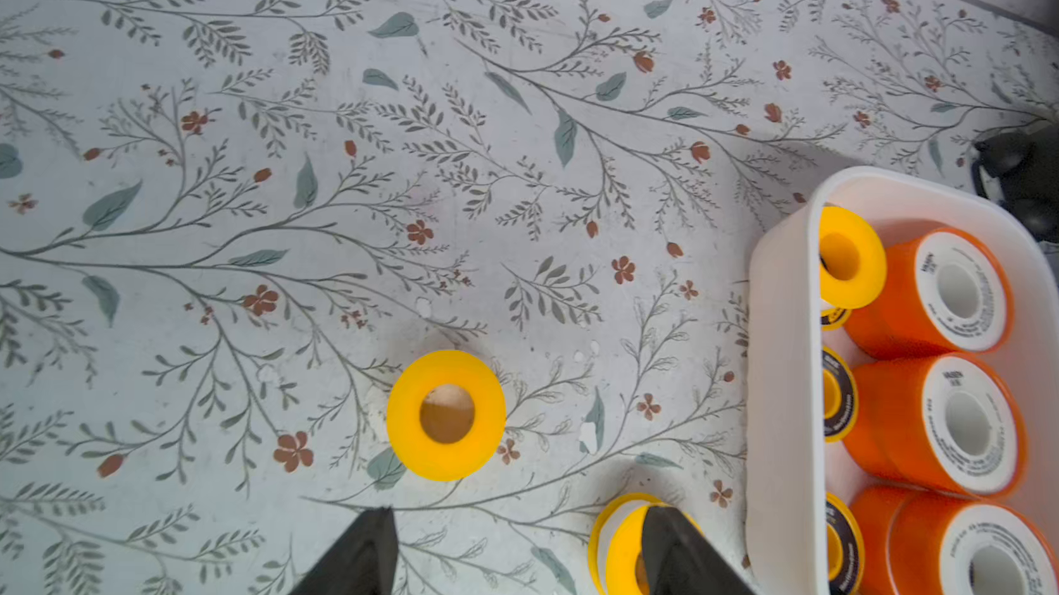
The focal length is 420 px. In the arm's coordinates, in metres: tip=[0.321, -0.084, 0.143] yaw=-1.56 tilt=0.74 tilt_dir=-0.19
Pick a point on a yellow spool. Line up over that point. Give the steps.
Yellow spool: at (440, 461)
Going straight down, the gripper lands at: (489, 464)
Gap right in the picture ≈ -0.023 m
Gap up in the picture ≈ 0.001 m
Picture right, in the arm's axes = (cos(yaw), sin(yaw)) = (cos(-1.56), sin(-1.56)) = (0.011, -1.000)
Picture up, in the arm's axes = (-sin(yaw), cos(yaw)) = (1.000, 0.011)
Move = gap right × picture right + gap up × picture up = -0.023 × (0.011, -1.000) + 0.001 × (1.000, 0.011) = (0.001, 0.023) m
New position = tip + move = (0.321, -0.084) + (0.001, 0.023) = (0.322, -0.061) m
Length of the move = √(0.001² + 0.023²) = 0.023 m
Lined up to begin with (within 0.02 m)? 0.023 ≥ 0.02, so no
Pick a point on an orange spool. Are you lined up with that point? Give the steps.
Orange spool: at (942, 308)
Going straight down, the gripper lands at: (489, 464)
Gap right in the picture ≈ 0.253 m
Gap up in the picture ≈ 0.073 m
Picture right, in the arm's axes = (cos(yaw), sin(yaw)) = (cos(-1.56), sin(-1.56)) = (0.011, -1.000)
Picture up, in the arm's axes = (-sin(yaw), cos(yaw)) = (1.000, 0.011)
Move = gap right × picture right + gap up × picture up = 0.253 × (0.011, -1.000) + 0.073 × (1.000, 0.011) = (0.076, -0.252) m
New position = tip + move = (0.321, -0.084) + (0.076, -0.252) = (0.397, -0.336) m
Length of the move = √(0.076² + (-0.252)²) = 0.263 m
Lined up (within 0.02 m)? 0.263 ≥ 0.02, so no
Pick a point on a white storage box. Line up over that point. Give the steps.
White storage box: at (798, 466)
Going straight down, the gripper lands at: (489, 464)
Gap right in the picture ≈ 0.143 m
Gap up in the picture ≈ -0.002 m
Picture right, in the arm's axes = (cos(yaw), sin(yaw)) = (cos(-1.56), sin(-1.56)) = (0.011, -1.000)
Picture up, in the arm's axes = (-sin(yaw), cos(yaw)) = (1.000, 0.011)
Move = gap right × picture right + gap up × picture up = 0.143 × (0.011, -1.000) + (-0.002) × (1.000, 0.011) = (0.000, -0.143) m
New position = tip + move = (0.321, -0.084) + (0.000, -0.143) = (0.321, -0.227) m
Length of the move = √(0.000² + (-0.143)²) = 0.143 m
Lined up to begin with (within 0.02 m)? 0.143 ≥ 0.02, so no
